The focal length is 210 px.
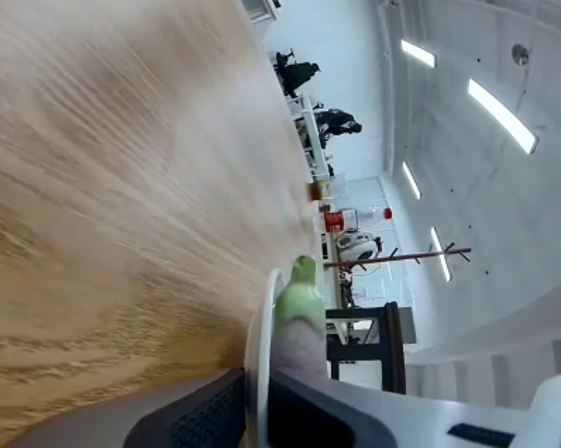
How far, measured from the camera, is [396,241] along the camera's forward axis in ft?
17.208

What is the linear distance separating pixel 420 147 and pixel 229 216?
6546 millimetres

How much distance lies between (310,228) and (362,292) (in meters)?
4.946

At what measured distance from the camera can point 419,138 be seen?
17.017ft

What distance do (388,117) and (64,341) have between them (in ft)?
21.409

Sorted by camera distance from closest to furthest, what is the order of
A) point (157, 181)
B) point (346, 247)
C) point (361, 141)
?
point (157, 181)
point (346, 247)
point (361, 141)

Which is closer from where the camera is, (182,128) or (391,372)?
(182,128)

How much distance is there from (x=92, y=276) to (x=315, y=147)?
388.1cm

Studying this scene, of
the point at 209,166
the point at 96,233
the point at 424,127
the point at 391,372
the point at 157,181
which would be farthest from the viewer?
the point at 424,127

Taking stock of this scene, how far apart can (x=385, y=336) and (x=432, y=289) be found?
5112 mm

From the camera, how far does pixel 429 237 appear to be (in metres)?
4.955

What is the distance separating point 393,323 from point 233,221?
2.436 feet

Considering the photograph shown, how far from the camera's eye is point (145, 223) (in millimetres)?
81

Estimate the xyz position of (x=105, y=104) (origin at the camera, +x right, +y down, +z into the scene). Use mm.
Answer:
(-69, -53, 68)

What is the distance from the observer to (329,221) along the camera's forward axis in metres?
0.589

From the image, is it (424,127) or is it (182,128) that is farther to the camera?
(424,127)

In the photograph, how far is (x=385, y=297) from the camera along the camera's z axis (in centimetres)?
464.9

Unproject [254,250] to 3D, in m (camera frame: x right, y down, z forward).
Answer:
(-0.024, 0.023, 0.192)

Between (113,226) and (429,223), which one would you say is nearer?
(113,226)

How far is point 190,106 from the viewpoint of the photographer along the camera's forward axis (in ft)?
0.434

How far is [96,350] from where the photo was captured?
47mm

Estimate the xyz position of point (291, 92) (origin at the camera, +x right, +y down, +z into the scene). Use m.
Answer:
(0.301, -3.119, 4.844)

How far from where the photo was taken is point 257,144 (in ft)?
0.842
